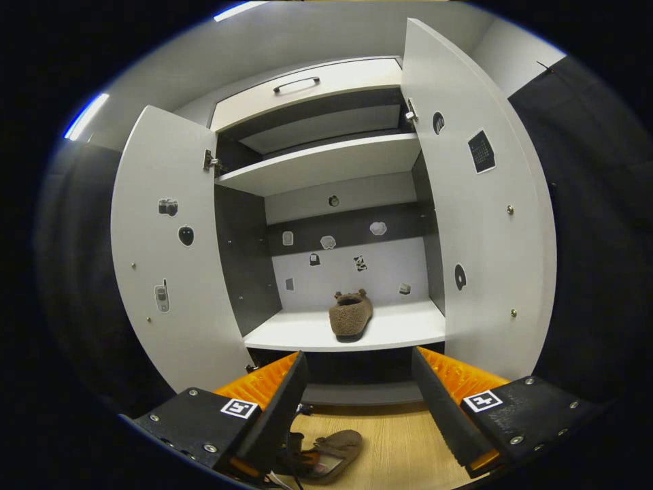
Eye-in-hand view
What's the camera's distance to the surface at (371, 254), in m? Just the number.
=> 0.668
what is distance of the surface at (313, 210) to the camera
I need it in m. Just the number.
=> 0.704
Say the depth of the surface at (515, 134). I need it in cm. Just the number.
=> 9.0
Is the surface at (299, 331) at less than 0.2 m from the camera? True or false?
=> False
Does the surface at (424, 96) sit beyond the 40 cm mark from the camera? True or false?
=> False
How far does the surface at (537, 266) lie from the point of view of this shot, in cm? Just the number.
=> 9.8
